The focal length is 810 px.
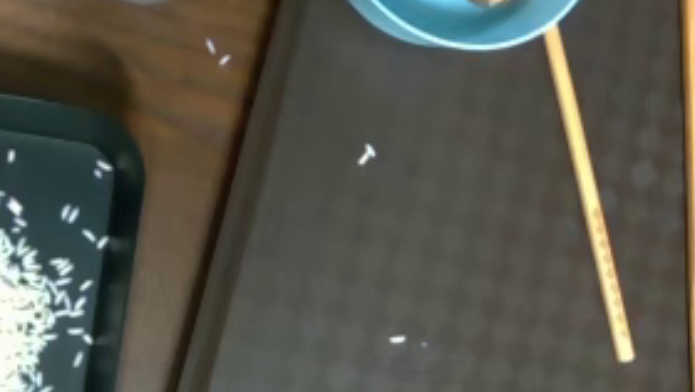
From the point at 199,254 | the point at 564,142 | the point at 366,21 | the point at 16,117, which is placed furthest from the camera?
the point at 564,142

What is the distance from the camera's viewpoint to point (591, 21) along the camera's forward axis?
40.2 centimetres

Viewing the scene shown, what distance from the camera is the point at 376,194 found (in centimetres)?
36.3

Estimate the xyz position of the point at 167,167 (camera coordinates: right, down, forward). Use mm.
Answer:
(-78, -12, 337)

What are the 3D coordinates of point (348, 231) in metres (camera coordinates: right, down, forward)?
(-0.001, 0.016, 0.358)

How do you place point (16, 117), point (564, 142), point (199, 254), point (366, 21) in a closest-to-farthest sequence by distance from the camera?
point (16, 117)
point (199, 254)
point (366, 21)
point (564, 142)

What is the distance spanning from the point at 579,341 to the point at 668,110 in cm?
12.2

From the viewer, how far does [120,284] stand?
1.059ft

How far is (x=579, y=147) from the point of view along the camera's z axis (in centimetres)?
39.4

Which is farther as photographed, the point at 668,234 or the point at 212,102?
the point at 668,234

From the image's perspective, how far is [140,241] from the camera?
0.332 meters

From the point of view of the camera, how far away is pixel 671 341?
40.8 cm

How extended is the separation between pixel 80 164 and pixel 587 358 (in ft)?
0.811

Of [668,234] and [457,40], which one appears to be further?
[668,234]

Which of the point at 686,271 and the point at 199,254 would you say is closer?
the point at 199,254

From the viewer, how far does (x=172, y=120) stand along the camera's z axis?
33.9 cm

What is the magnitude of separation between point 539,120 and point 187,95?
16.6cm

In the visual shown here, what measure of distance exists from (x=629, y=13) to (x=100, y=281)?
0.923ft

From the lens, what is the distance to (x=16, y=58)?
31.9cm

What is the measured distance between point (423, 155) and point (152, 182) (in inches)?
4.80

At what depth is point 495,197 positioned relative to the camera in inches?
15.01

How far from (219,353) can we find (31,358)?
3.03 inches

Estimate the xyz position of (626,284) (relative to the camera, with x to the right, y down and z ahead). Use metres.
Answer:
(0.130, 0.041, 0.402)
